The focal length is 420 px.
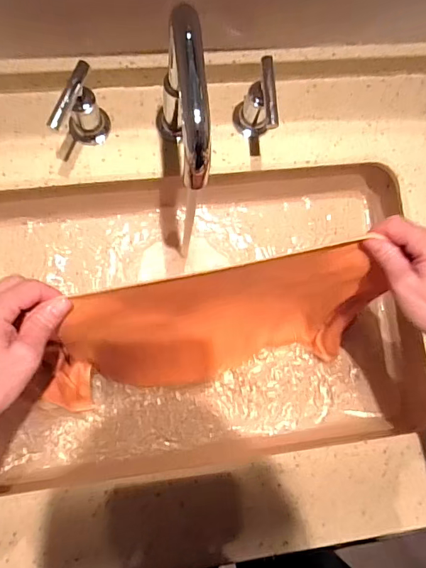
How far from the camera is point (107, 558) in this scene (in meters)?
0.470

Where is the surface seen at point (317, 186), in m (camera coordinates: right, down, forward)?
(0.161, -0.150, 0.651)

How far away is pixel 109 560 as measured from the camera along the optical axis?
0.471 meters

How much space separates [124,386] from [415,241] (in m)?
0.420

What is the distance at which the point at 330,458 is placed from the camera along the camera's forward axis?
1.675 ft

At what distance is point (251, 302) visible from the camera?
54.5 cm

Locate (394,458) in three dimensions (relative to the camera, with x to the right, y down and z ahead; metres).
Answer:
(0.223, 0.215, 0.520)

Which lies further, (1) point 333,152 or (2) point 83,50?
(2) point 83,50

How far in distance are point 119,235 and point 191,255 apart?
110 millimetres

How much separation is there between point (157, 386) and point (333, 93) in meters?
0.469

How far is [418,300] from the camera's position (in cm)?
38.2

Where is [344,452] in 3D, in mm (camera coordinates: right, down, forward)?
(159, 205, 514)

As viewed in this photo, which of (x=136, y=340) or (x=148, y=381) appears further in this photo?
(x=148, y=381)

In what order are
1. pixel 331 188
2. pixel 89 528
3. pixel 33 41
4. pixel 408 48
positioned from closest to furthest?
pixel 89 528, pixel 408 48, pixel 331 188, pixel 33 41

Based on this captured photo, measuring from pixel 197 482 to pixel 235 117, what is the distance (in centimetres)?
44.8

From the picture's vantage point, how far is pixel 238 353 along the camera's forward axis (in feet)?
2.032

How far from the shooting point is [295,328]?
61.5 cm

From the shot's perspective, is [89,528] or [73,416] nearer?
[89,528]

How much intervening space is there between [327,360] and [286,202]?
0.248 metres

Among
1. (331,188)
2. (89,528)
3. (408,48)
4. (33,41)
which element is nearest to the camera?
(89,528)

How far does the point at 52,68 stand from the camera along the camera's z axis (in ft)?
1.617

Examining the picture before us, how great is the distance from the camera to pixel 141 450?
59.0 centimetres

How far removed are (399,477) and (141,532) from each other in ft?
1.031
